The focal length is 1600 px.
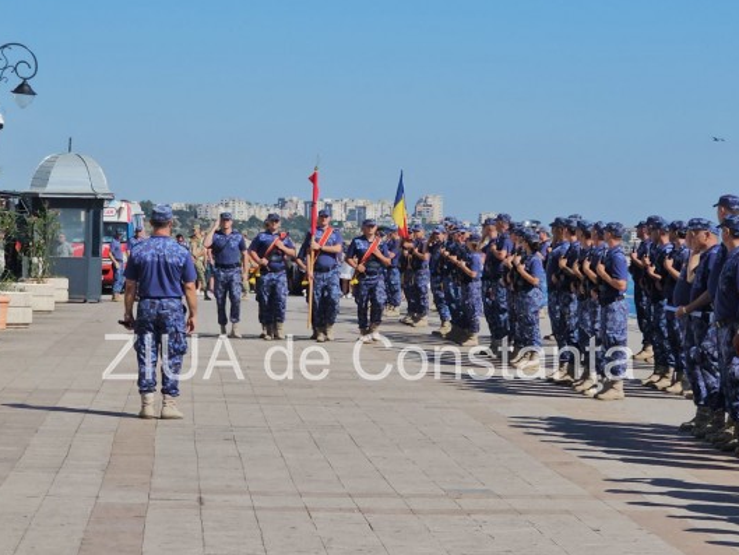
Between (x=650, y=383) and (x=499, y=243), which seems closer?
(x=650, y=383)

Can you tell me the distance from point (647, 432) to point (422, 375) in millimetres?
6377

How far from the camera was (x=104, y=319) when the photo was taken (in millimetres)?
32473

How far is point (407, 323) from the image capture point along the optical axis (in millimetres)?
34549

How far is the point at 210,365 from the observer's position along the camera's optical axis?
21.7 meters

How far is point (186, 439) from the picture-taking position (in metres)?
13.8

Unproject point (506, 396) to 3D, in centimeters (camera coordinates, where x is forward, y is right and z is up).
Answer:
(1854, 158, -137)

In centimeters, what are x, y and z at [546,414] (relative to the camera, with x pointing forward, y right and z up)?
(1662, 184, -142)

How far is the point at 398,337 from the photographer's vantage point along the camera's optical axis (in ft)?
98.9

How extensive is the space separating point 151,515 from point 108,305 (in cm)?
2963

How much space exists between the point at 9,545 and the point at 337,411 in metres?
7.79

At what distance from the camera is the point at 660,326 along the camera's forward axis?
19672mm

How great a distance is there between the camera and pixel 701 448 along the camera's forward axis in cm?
1424

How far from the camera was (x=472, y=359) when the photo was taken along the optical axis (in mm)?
24224

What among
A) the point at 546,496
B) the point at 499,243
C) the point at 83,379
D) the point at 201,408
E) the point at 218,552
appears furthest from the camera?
the point at 499,243

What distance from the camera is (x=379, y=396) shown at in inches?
715

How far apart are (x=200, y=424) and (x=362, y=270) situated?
13.0 m

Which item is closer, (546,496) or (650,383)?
(546,496)

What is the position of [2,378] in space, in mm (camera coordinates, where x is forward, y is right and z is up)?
(18947, -4344, -1189)

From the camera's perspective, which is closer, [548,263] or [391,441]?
[391,441]

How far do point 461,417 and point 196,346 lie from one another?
9.89 meters

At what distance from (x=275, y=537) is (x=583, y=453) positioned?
192 inches

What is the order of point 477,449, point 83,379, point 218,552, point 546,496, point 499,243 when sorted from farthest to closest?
point 499,243
point 83,379
point 477,449
point 546,496
point 218,552
